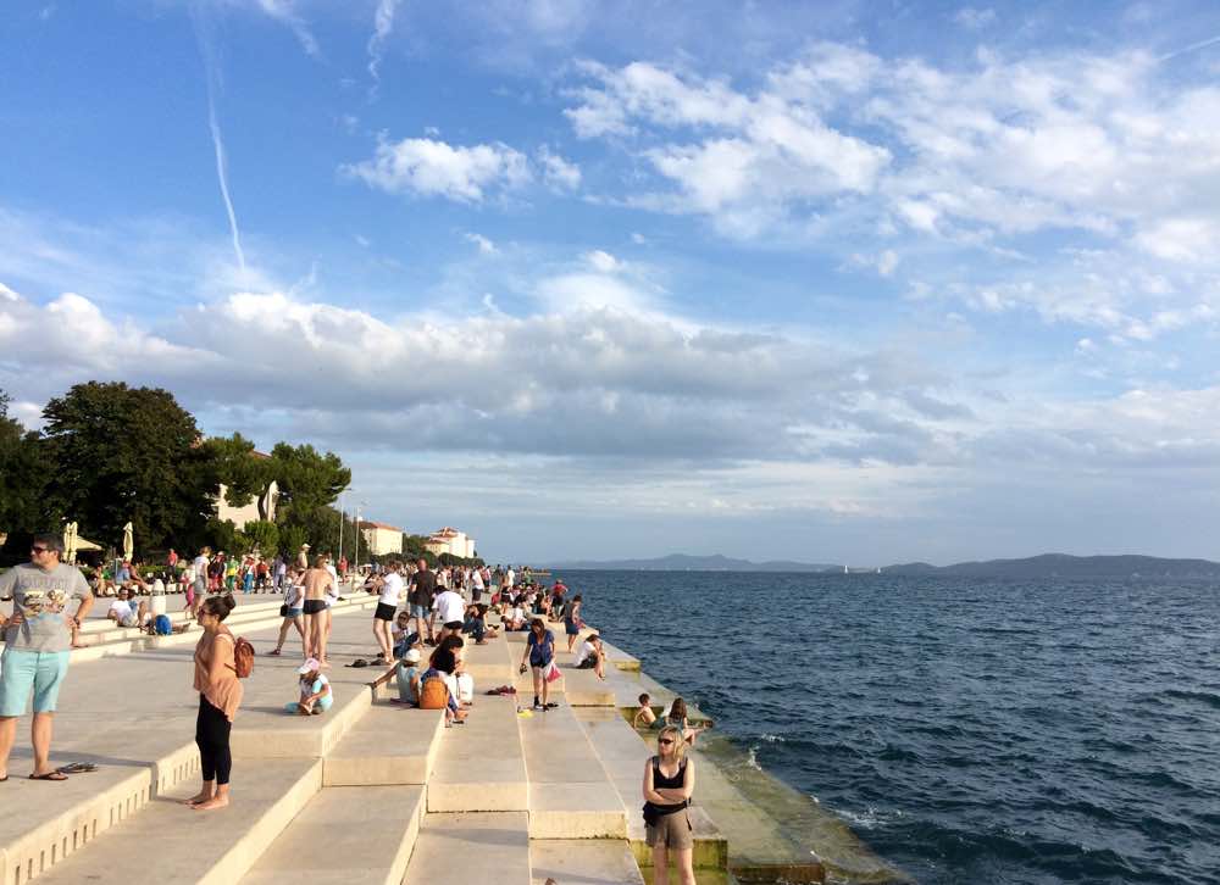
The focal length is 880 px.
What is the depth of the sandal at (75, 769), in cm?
585.4
